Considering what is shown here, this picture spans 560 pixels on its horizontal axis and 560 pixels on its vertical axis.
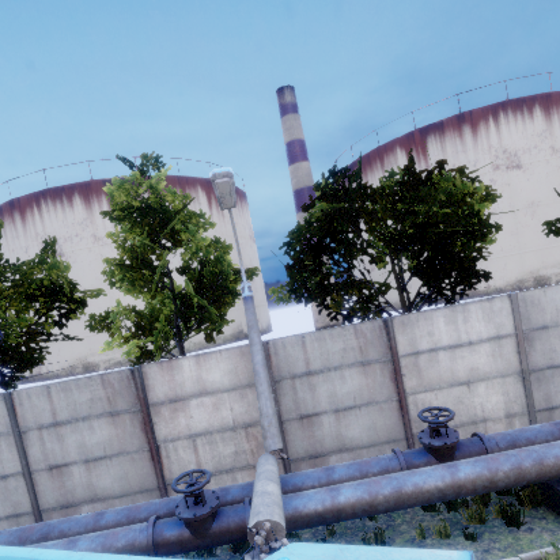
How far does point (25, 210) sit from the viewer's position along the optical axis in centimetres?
7354

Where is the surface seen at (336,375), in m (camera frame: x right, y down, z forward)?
(1.29, 2.24, 9.80)

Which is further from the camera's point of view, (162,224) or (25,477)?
(162,224)

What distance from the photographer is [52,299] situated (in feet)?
45.5

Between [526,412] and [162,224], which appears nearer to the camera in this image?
[526,412]

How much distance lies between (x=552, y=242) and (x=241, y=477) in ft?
259

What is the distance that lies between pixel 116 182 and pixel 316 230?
7267mm

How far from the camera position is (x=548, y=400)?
989 centimetres

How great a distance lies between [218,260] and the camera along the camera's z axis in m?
15.0

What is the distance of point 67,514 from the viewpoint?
30.6 feet

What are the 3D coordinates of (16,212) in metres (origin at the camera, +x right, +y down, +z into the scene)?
(-43.68, -10.66, 73.85)

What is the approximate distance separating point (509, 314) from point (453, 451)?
12.8 feet

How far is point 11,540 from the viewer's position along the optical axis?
7.37 metres

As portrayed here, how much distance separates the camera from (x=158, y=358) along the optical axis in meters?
15.0

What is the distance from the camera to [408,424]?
970cm

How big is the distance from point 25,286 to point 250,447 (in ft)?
28.4

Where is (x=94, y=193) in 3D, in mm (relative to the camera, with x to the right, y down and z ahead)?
(-30153, -13492, 72730)

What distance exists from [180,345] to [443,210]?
1010cm

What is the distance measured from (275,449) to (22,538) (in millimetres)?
4877

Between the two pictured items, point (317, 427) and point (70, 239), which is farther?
point (70, 239)

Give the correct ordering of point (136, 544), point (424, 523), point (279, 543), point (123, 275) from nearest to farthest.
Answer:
point (279, 543), point (136, 544), point (424, 523), point (123, 275)

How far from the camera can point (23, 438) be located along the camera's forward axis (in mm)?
9364

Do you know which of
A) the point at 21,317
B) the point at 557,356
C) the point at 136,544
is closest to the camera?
the point at 136,544
